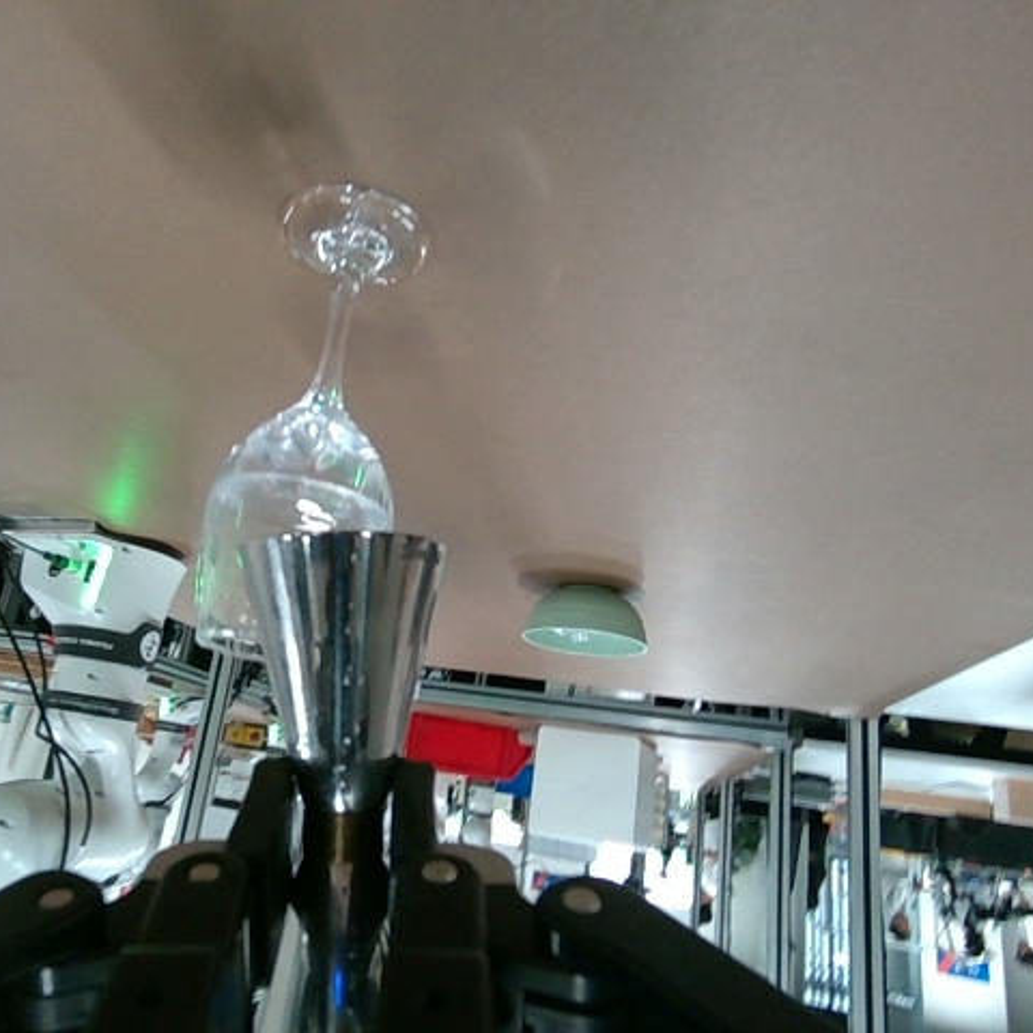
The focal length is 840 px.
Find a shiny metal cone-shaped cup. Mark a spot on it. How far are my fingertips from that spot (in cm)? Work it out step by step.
Where the fingertips would meet: at (341, 840), depth ~ 16.4 cm
Shiny metal cone-shaped cup: at (341, 601), depth ~ 15.0 cm
Forward = object depth - fingertip depth = 15.0 - 16.4 = -1.4 cm
Right of the fingertips ~ 0.1 cm
Down from the fingertips ~ -4.9 cm
Straight-line distance = sqrt(forward**2 + right**2 + down**2) = sqrt((-1.4)**2 + 0.1**2 + (-4.9)**2) = 5.1 cm
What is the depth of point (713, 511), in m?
0.646
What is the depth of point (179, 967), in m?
0.091
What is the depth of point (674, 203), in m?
0.336
